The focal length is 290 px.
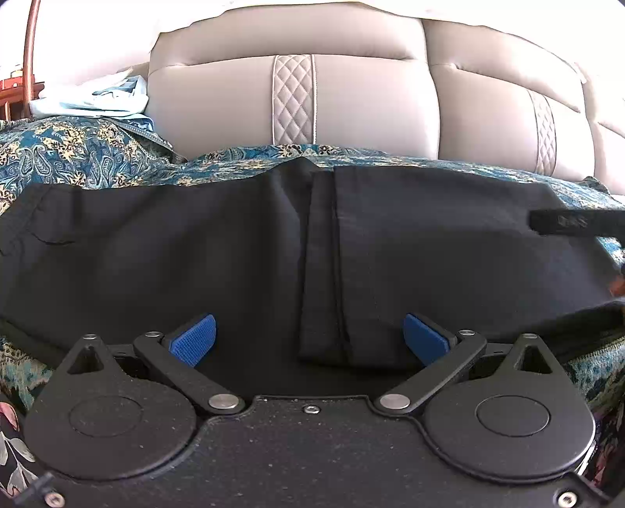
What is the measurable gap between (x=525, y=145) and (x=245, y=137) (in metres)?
0.693

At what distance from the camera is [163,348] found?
3.24 inches

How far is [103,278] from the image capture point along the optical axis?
16.9 cm

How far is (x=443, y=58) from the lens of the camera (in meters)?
0.578

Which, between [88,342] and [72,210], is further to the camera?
[72,210]

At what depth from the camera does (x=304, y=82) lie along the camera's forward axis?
53.9 centimetres

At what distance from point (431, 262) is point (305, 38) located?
61.1 centimetres

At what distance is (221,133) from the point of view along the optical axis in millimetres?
559

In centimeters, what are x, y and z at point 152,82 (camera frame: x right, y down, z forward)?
(-39.7, -40.2, 55.4)

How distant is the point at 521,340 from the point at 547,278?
142 millimetres

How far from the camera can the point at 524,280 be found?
0.171 m

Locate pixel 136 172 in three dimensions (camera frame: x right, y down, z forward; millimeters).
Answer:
(-337, -140, 469)

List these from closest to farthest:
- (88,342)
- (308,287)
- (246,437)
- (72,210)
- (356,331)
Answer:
(246,437) < (88,342) < (356,331) < (308,287) < (72,210)

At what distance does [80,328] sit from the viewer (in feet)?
0.445

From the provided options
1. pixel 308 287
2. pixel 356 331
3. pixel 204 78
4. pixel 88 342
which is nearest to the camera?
pixel 88 342

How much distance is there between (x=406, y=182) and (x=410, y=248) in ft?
0.318

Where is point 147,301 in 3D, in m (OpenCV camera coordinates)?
(-0.103, 0.034, 0.157)

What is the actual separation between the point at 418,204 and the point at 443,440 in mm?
233

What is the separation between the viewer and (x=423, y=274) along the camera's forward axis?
7.12 inches

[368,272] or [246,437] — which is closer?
[246,437]

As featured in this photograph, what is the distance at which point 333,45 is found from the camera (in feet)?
1.828

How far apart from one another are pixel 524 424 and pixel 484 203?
0.270m
